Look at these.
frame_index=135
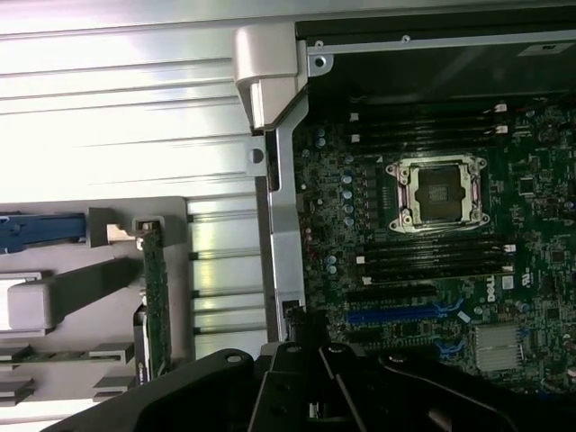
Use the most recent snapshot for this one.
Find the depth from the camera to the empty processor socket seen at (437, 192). 351 mm
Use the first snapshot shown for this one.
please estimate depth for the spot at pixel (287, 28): 198 mm
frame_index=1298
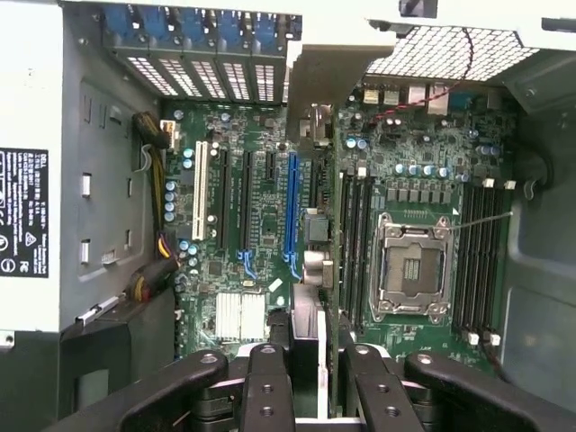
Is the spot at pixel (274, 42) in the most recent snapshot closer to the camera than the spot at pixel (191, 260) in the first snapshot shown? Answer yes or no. yes
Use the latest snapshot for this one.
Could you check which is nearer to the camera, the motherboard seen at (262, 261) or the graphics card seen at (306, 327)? the graphics card
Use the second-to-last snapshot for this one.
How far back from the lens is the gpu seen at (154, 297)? 303 mm
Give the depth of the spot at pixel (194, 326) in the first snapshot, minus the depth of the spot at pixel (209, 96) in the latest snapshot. 71 mm
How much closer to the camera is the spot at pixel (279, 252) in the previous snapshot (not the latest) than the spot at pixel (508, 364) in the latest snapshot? 124 mm
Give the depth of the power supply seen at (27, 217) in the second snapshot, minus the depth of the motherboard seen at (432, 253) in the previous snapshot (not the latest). -177 mm
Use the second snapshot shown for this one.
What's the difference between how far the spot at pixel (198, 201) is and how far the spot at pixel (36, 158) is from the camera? 136 mm
